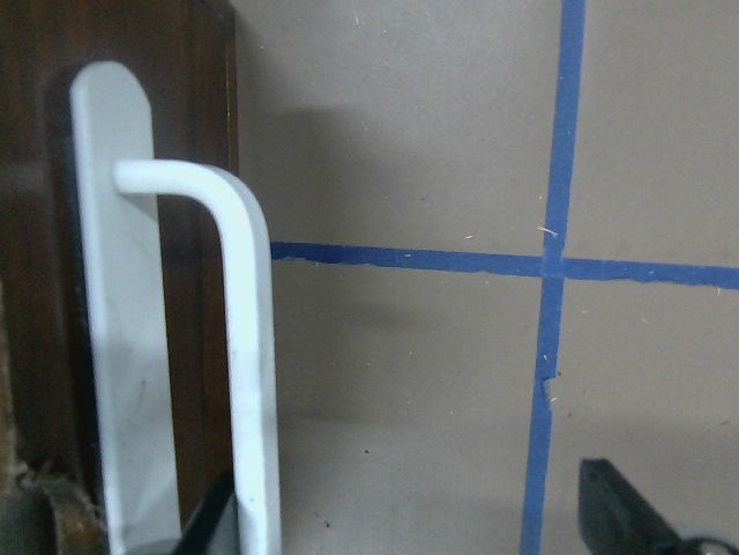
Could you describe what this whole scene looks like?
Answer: A white handle is mounted on a dark brown, wood-like piece at the left. Beside it is a plain greyish surface marked with crossing blue lines and dotted with small specks. Dark parts, probably the gripper's fingers, poke in at the bottom edge.
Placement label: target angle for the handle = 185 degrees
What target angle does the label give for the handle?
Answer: The label gives a target angle of 185 degrees.
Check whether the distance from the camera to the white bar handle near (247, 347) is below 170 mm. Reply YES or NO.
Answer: YES
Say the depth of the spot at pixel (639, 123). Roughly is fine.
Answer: Roughly 237 mm from the viewpoint.
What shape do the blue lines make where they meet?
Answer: A cross
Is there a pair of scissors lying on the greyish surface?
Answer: No, there are no scissors there.
